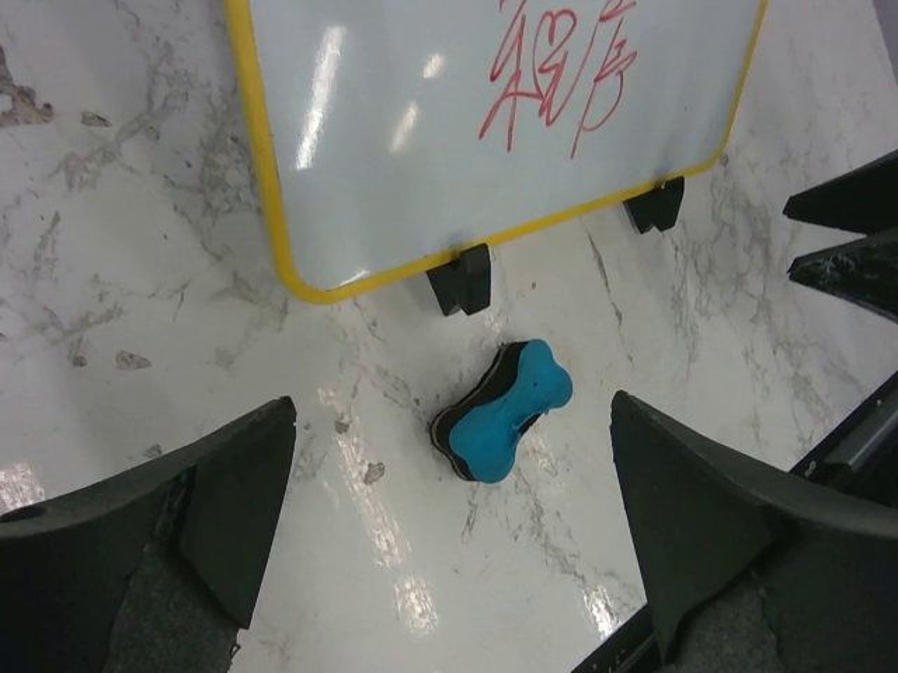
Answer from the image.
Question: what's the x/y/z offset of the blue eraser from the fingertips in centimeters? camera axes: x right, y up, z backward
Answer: [1.1, -2.3, -9.3]

